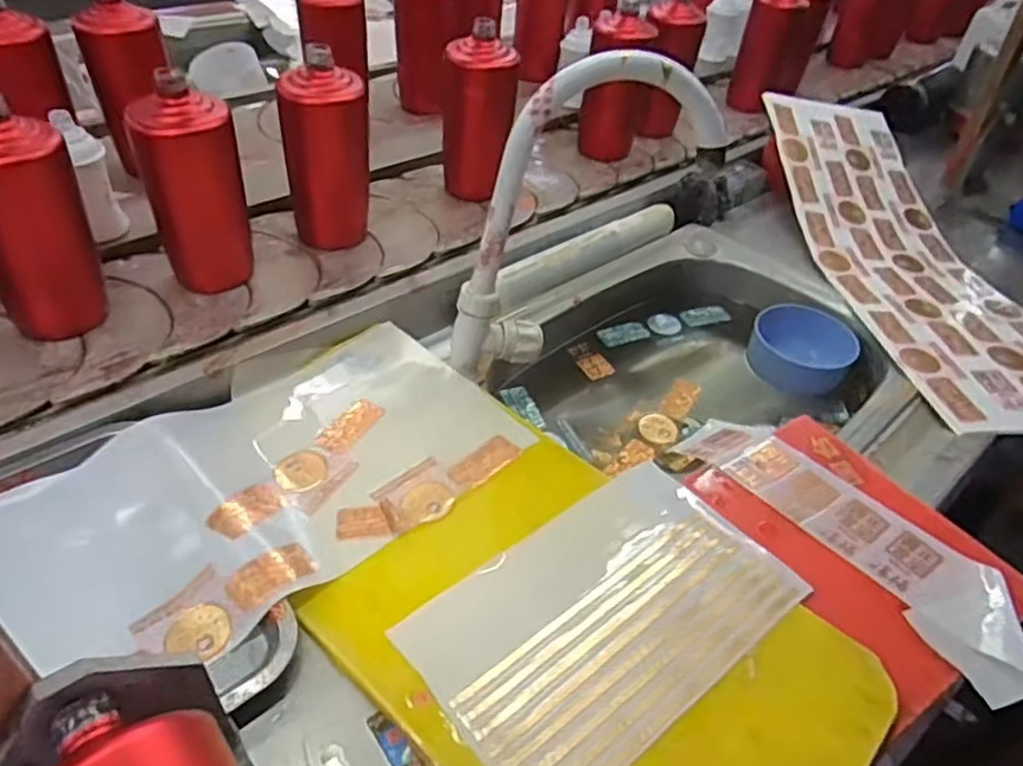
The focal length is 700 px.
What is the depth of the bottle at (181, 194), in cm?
64.2
